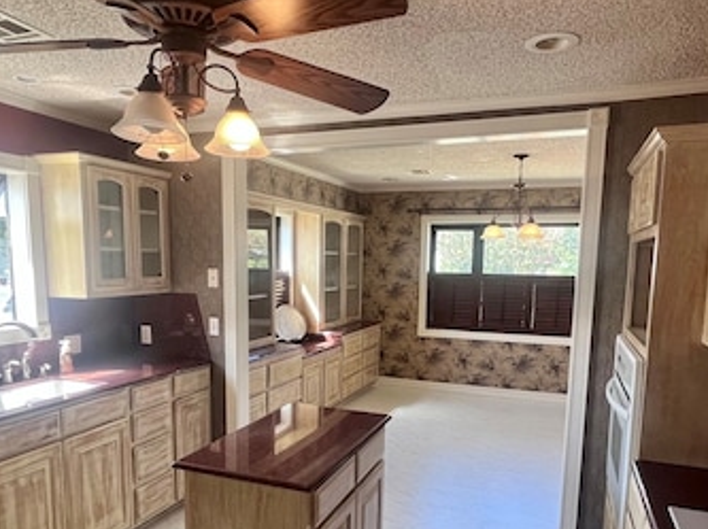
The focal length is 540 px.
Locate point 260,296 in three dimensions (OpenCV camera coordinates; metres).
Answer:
(-0.81, 0.31, 4.68)

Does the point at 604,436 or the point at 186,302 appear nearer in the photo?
the point at 604,436

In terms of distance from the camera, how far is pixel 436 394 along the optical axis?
651 centimetres

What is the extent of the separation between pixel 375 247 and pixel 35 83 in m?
4.52

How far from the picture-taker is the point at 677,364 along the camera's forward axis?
6.28 ft

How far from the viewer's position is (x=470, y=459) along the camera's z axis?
443cm

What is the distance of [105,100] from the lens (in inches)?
131

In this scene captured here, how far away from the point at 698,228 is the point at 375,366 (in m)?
5.15

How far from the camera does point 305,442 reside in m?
2.03

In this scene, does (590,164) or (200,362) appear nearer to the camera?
(590,164)

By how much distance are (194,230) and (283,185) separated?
1.64 m

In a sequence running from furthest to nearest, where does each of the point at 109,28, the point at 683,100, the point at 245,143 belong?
1. the point at 683,100
2. the point at 109,28
3. the point at 245,143

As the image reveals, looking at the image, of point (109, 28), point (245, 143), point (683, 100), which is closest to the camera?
point (245, 143)

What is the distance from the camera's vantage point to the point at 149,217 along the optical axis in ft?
12.1

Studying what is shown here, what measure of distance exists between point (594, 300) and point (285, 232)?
3.56 metres

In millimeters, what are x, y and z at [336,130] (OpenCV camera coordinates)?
(-107, -784, 3463)

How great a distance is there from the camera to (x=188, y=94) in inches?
63.0

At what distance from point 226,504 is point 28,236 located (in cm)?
228

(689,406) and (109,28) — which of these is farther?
(109,28)

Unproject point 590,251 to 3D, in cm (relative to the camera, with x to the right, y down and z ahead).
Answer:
(123, -4, 288)

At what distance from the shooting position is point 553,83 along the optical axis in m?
2.85

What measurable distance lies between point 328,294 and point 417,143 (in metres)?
3.00

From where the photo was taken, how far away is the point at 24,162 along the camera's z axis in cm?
319
